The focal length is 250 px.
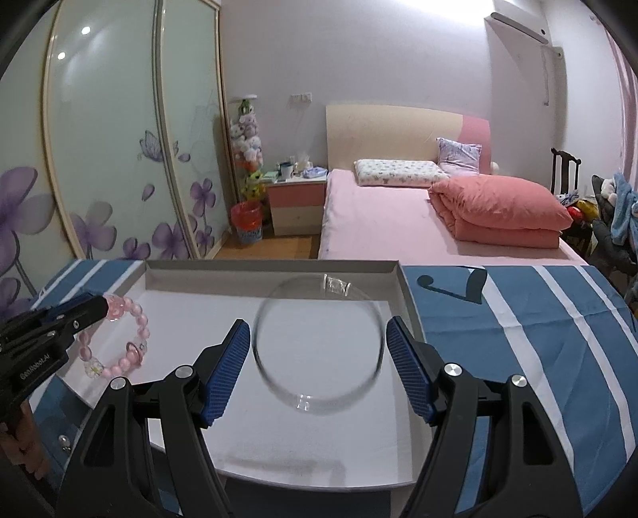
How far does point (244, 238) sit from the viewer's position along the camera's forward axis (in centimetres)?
187.2

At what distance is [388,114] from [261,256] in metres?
1.483

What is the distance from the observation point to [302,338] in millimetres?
206

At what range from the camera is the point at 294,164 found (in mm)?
1884

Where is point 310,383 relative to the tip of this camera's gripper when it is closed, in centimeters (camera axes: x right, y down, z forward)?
(-0.7, 5.6, 3.7)

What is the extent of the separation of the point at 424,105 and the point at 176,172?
192.7 cm

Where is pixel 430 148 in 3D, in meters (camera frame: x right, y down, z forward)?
(0.922, -0.913, 1.731)

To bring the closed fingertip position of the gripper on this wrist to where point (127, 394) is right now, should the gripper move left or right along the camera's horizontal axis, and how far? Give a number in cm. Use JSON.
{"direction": "left", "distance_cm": 6.1}

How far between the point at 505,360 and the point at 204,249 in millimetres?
1807

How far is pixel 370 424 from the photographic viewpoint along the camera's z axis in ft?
0.452

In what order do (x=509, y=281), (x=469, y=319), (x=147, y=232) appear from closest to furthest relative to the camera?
(x=469, y=319), (x=509, y=281), (x=147, y=232)

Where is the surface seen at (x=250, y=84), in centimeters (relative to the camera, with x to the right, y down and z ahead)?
(-57.4, -147.5, 163.9)

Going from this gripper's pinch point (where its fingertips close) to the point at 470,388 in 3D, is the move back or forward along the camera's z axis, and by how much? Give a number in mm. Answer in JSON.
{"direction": "back", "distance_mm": 73}

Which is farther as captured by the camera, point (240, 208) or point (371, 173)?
point (240, 208)

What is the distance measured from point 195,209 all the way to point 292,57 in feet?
4.754

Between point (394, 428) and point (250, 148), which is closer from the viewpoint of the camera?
point (394, 428)

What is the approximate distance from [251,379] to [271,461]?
0.233ft

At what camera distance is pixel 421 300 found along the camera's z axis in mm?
243

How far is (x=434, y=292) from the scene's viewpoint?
25.1 cm

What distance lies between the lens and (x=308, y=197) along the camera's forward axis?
70.36 inches

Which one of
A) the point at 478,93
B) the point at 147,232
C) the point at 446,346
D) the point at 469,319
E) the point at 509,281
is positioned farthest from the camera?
the point at 478,93

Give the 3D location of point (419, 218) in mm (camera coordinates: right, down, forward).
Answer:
(497, -201, 1133)

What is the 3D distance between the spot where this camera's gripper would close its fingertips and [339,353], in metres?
0.074

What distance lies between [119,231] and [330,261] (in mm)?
1146

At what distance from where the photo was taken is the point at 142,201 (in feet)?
3.402

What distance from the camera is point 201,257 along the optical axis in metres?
1.622

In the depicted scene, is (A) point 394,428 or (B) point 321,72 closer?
(A) point 394,428
